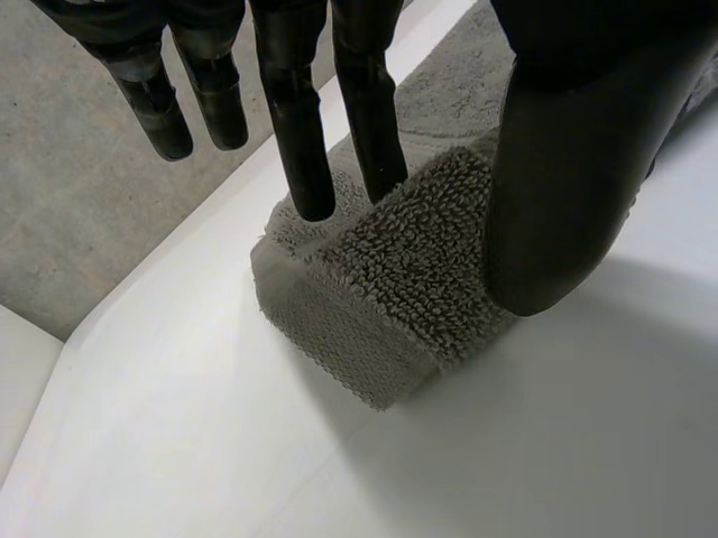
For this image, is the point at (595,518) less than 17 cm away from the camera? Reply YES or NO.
YES
